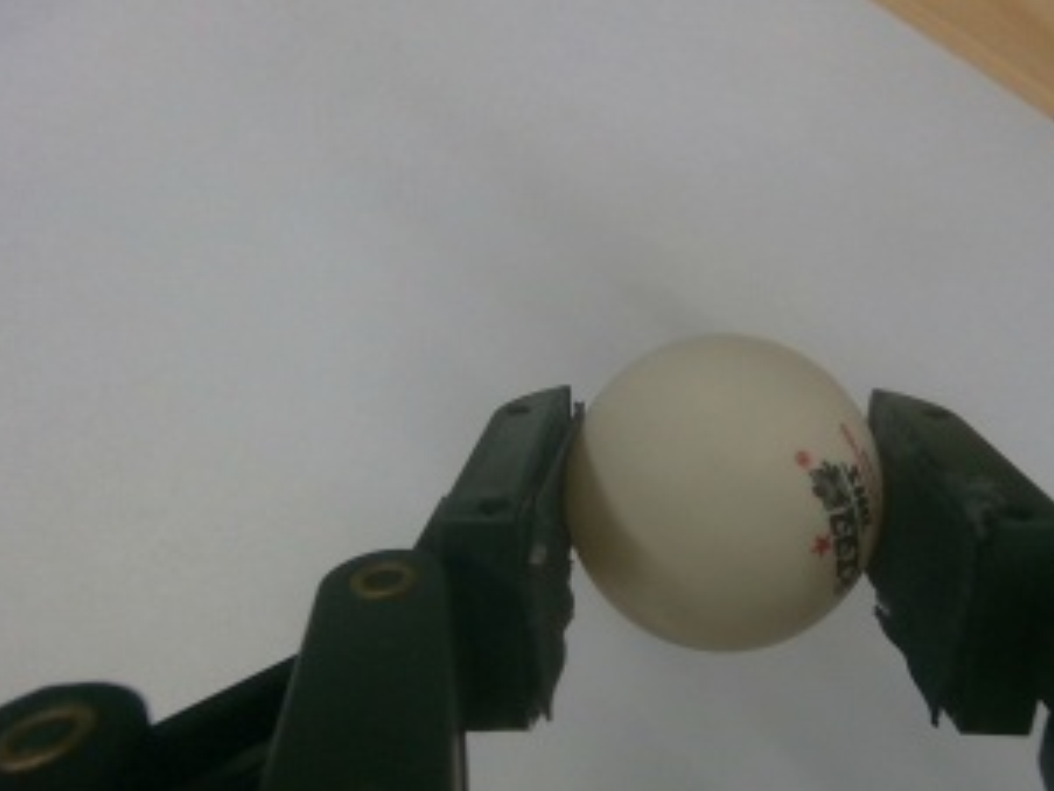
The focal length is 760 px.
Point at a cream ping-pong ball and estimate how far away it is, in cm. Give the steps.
Position in the image: (667, 544)
Edge pixels: (569, 493), (880, 493)
Size in the image = 880 − 569 = 311 px
Real size ≈ 3.6 cm
Depth = focal length × real size ÷ size in the image = 760 × 3.6 ÷ 311 = 8.8 cm
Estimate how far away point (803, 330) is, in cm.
24.1
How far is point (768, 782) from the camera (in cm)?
19.4
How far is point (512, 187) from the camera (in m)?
0.251
